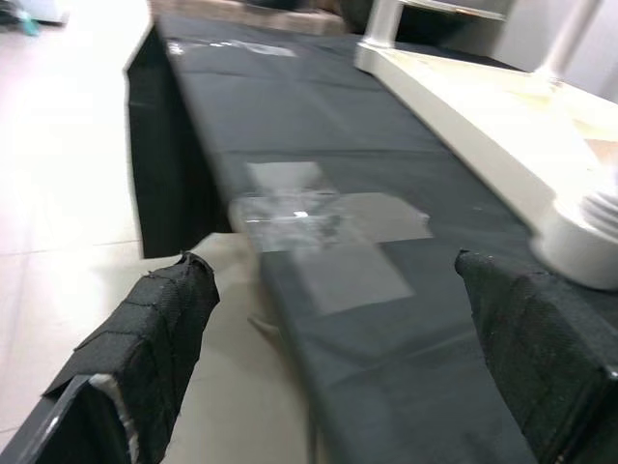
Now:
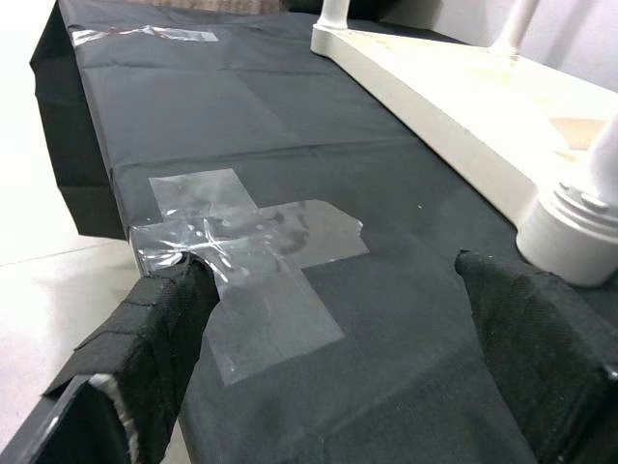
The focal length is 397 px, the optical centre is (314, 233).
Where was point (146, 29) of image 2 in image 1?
[233, 43]
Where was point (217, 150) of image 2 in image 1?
[301, 146]
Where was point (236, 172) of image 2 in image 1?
[318, 165]
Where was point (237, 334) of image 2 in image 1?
[327, 283]
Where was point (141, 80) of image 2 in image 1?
[233, 85]
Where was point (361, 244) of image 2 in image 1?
[427, 230]
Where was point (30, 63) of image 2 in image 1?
[126, 69]
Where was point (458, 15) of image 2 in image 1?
[517, 44]
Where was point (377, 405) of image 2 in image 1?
[442, 346]
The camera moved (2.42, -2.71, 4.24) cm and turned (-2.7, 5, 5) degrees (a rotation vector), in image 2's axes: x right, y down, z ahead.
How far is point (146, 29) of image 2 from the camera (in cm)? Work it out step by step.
Same point in image 1: (233, 43)
Lens distortion: small
Without the rotation = (233, 43) rotated by (2.7, -5, -5) degrees = (176, 24)
Parallax in x = 176 − 146 = 30 px
Pixels from centre = 176 − 314 = -138 px
Depth = (focal length × move right − pixels from centre × move ahead) ÷ parallax = (397 × 2.42 − (-138) × 4.24) ÷ 30 = (960.74 − (-585.12)) ÷ 30 = 1545.86 ÷ 30 = 51.5 cm
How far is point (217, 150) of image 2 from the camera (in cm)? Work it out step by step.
Same point in image 1: (301, 146)
Lens distortion: small
Without the rotation = (301, 146) rotated by (2.7, -5, -5) degrees = (257, 128)
Parallax in x = 257 − 217 = 40 px
Pixels from centre = 257 − 314 = -57 px
Depth = (focal length × move right − pixels from centre × move ahead) ÷ parallax = (397 × 2.42 − (-57) × 4.24) ÷ 40 = (960.74 − (-241.68)) ÷ 40 = 1202.42 ÷ 40 = 30.1 cm
